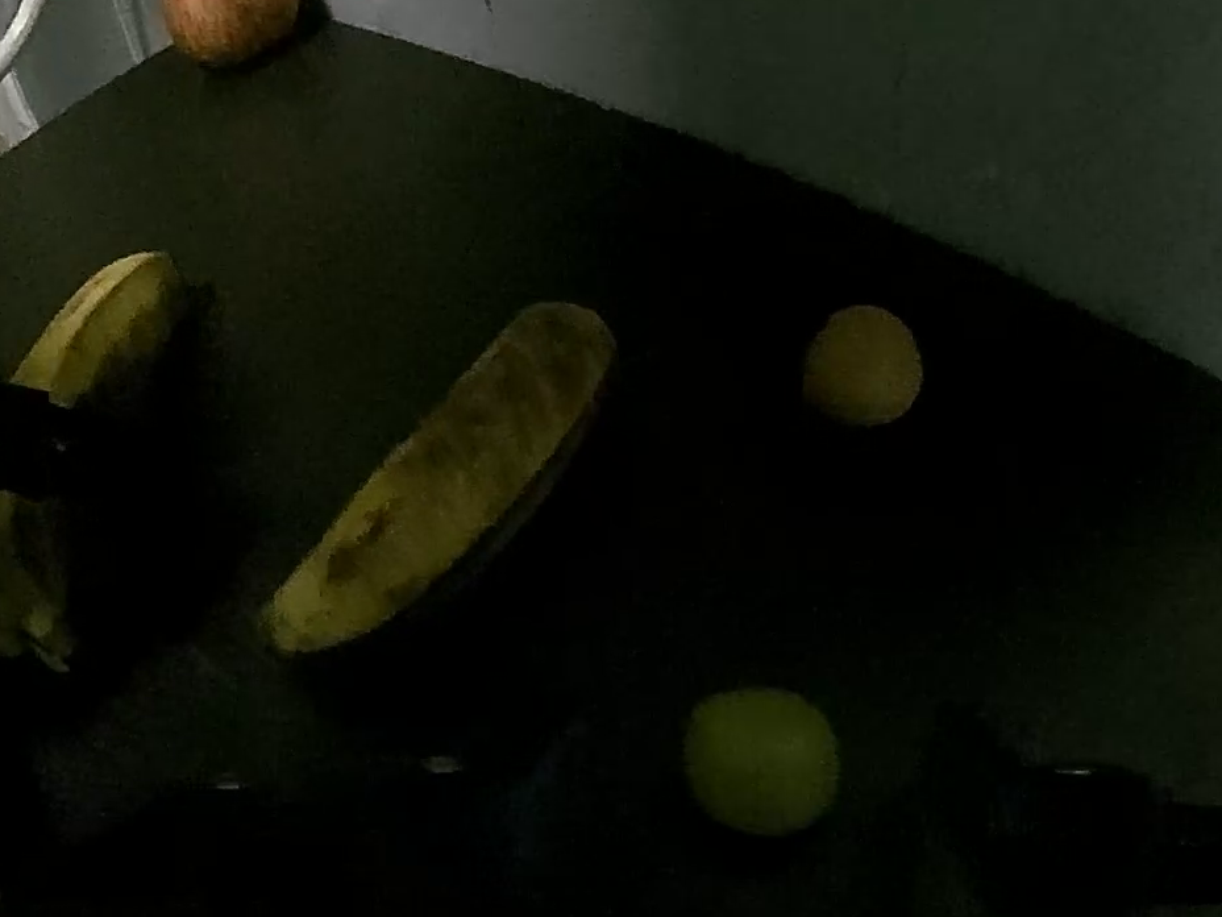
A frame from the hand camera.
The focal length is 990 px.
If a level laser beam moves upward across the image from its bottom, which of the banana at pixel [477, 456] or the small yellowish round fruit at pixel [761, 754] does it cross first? The small yellowish round fruit.
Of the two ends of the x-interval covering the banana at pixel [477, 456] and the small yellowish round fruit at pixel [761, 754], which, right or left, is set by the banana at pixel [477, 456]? Left.
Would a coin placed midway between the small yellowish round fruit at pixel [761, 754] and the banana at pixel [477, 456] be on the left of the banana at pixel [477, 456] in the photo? No.
